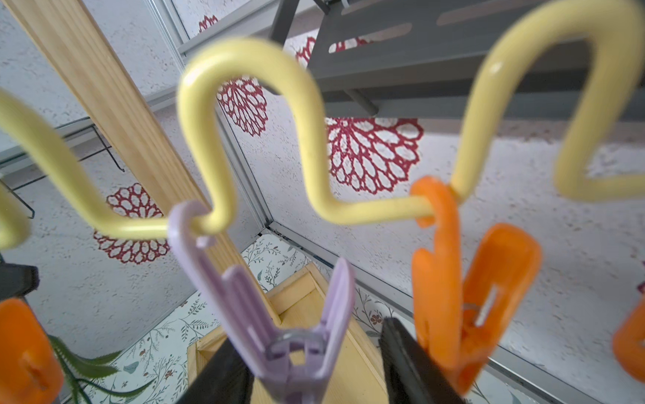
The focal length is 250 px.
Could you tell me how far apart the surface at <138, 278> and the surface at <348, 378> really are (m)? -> 0.499 meters.
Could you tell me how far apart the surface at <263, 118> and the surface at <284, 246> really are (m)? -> 0.281 meters.
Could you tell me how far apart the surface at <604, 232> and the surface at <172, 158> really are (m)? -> 0.390 meters.
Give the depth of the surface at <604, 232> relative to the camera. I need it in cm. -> 20.8 centimeters.
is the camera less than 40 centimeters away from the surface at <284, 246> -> No.
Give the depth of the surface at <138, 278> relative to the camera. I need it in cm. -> 55.7 centimeters.
